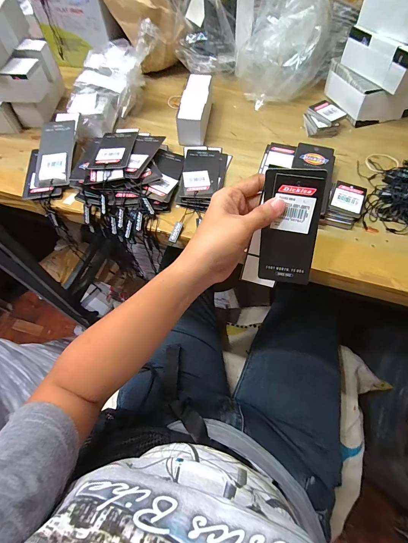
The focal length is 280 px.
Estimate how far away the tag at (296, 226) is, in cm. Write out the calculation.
Edge pixels: (296, 168), (278, 281)
True size ~ 10.6 cm
Apparent size = sqrt((296 - 278)**2 + (281 - 168)**2) = 114 px
Depth = focal length * true size / apparent size = 280 * 10.6 / 114 = 26.0 cm
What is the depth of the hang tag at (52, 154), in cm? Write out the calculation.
Edge pixels: (60, 121), (51, 186)
True size ~ 9.3 cm
Apparent size = sqrt((60 - 51)**2 + (186 - 121)**2) = 66 px
Depth = focal length * true size / apparent size = 280 * 9.3 / 66 = 39.5 cm
